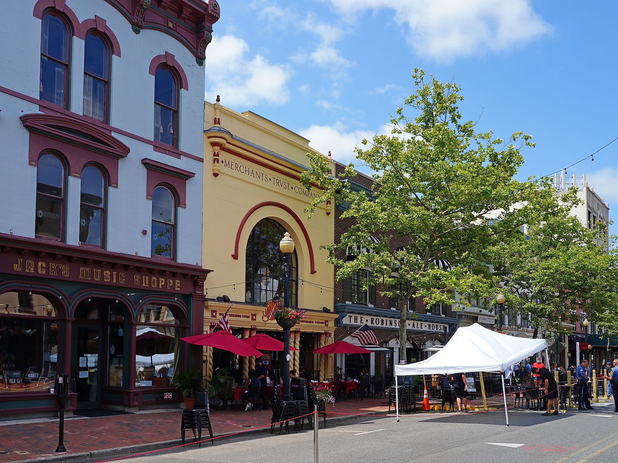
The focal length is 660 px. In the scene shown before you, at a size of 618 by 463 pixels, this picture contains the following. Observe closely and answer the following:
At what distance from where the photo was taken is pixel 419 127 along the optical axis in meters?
24.7

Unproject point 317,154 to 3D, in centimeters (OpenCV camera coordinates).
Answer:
(34, -315, 2686)

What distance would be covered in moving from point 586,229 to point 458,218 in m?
17.5

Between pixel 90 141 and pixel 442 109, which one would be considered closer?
pixel 90 141

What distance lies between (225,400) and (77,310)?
5316 millimetres

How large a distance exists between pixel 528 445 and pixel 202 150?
13.8 metres

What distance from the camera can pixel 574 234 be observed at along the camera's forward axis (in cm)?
3714

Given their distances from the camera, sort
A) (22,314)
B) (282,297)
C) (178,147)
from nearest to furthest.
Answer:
(22,314), (178,147), (282,297)

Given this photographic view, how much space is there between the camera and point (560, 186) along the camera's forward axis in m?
70.6

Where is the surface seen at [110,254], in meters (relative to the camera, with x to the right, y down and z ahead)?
(-5.49, 0.64, 18.12)

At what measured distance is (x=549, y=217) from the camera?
27468mm

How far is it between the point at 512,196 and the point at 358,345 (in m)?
8.96

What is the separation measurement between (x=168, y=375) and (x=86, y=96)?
870 cm

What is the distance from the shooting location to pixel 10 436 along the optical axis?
1340 centimetres

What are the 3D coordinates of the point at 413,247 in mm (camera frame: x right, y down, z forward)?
(4088, 631, 25937)

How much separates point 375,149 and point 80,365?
41.3 ft

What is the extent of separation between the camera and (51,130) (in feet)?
55.7

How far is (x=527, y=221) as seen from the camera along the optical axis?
25.2 metres

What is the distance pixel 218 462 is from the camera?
37.3ft

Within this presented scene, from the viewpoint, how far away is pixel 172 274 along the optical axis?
66.7 feet

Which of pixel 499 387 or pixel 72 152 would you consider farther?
pixel 499 387

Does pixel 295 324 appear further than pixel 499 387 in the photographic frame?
No

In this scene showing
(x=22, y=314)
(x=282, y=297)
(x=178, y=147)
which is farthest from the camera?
(x=282, y=297)
